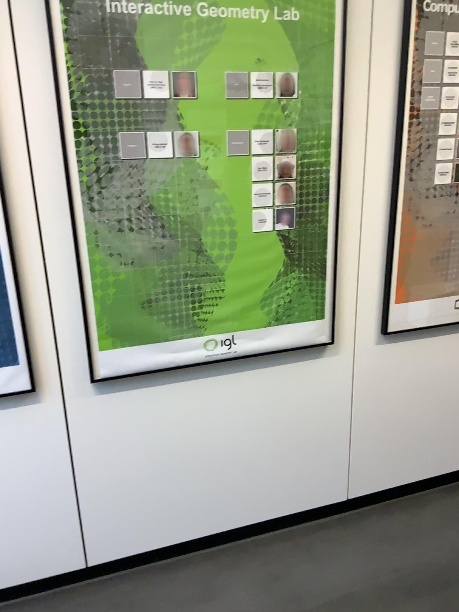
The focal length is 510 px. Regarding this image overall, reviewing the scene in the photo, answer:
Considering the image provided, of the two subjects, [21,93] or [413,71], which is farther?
[413,71]

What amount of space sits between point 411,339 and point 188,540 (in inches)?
48.3

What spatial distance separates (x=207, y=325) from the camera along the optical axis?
1784 millimetres

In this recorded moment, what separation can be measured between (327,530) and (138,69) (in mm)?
1916

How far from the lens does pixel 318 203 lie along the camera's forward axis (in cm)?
178

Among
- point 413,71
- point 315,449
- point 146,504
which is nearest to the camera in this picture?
point 413,71

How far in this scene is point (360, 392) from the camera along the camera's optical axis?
2.11 metres

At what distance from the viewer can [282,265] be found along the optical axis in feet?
5.94

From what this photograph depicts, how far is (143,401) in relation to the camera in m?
1.81

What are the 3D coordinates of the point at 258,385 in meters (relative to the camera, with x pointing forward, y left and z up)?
(1.95, -0.11, -0.33)

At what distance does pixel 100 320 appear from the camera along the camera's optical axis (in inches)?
65.4

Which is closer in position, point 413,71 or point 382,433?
point 413,71

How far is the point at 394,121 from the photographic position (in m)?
1.81

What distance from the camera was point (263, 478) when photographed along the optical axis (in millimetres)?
2084

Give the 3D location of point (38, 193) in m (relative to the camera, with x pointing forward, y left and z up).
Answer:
(1.51, 0.57, 0.31)

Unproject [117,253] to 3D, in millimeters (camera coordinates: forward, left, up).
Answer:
(1615, 354, 146)

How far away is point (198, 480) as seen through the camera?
199 centimetres

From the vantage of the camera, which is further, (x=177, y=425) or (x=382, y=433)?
(x=382, y=433)

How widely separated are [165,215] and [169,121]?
0.28 m

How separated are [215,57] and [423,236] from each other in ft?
3.35

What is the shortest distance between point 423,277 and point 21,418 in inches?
62.0

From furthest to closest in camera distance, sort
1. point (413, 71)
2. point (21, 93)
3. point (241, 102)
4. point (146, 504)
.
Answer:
point (146, 504) > point (413, 71) > point (241, 102) > point (21, 93)

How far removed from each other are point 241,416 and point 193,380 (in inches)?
10.2
